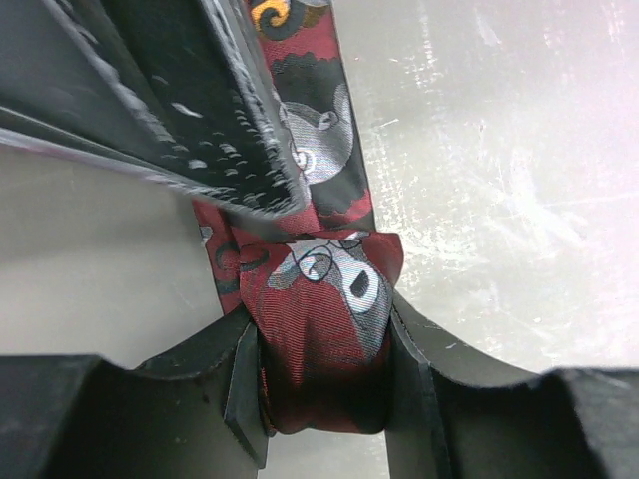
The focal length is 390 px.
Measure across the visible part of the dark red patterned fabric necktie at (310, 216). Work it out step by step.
True size ≈ 6.5 cm
Edge pixels: (205, 246), (371, 200)
Size in pixels = √((371 - 205)² + (246 - 200)²) = 172 px
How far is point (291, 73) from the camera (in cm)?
13.1
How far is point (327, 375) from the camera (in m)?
0.104
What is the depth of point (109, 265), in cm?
14.9
